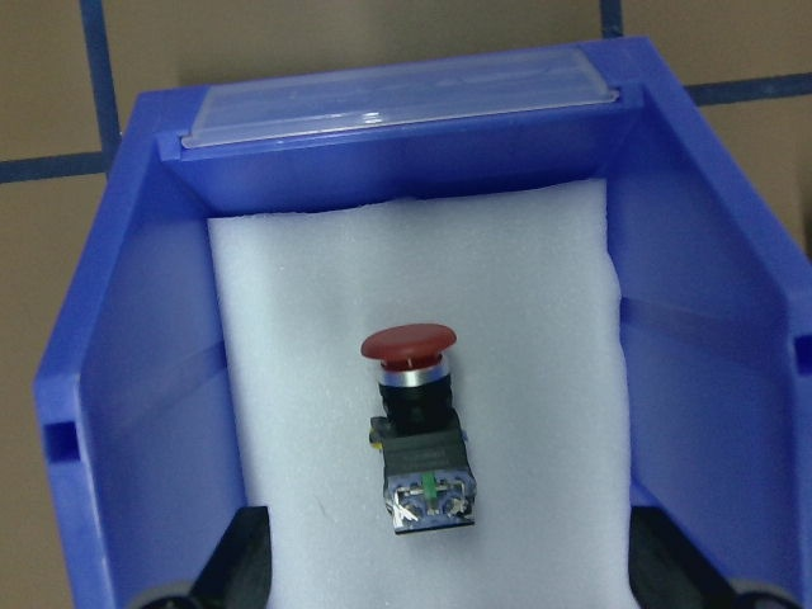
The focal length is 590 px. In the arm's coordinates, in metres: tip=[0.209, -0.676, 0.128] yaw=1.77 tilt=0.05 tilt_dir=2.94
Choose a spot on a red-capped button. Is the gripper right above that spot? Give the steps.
Red-capped button: at (404, 348)
Where the gripper would land: (439, 443)
Offset right in the image ≈ -0.013 m
Offset up in the image ≈ 0.038 m
Image right, in the arm's axes = (cos(yaw), sin(yaw)) = (cos(1.77), sin(1.77)) = (-0.198, 0.980)
Image up, in the arm's axes = (-sin(yaw), cos(yaw)) = (-0.980, -0.198)
Move = offset right × image right + offset up × image up = -0.013 × (-0.198, 0.980) + 0.038 × (-0.980, -0.198) = (-0.035, -0.020) m
Goal = tip + move = (0.209, -0.676) + (-0.035, -0.020) = (0.174, -0.696) m
Distance to move = √((-0.035)² + (-0.020)²) = 0.040 m
Lined up (within 0.02 m)? 0.040 ≥ 0.02, so no
